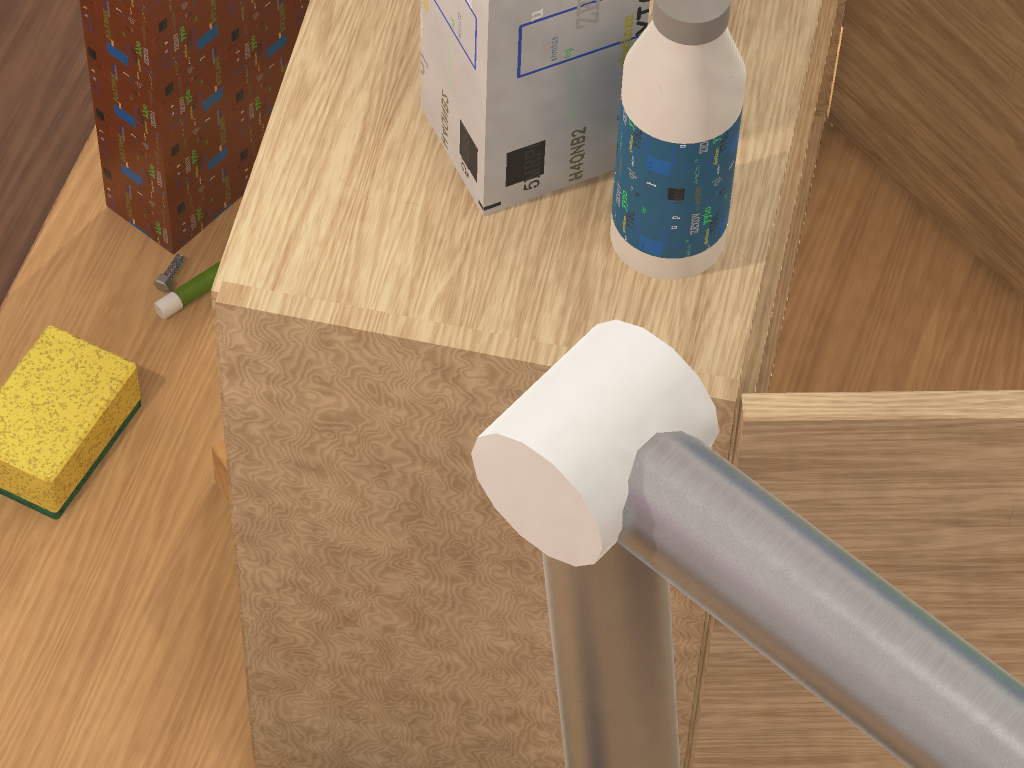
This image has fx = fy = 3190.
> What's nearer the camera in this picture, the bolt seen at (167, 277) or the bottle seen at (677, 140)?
bottle
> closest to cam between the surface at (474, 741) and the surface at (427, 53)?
surface at (427, 53)
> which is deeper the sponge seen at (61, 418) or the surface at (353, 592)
sponge seen at (61, 418)
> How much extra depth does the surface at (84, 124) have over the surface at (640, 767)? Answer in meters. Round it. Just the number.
1.7
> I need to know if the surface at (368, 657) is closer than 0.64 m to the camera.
No.
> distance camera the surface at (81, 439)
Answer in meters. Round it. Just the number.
1.7
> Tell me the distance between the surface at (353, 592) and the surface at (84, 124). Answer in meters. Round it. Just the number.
1.5
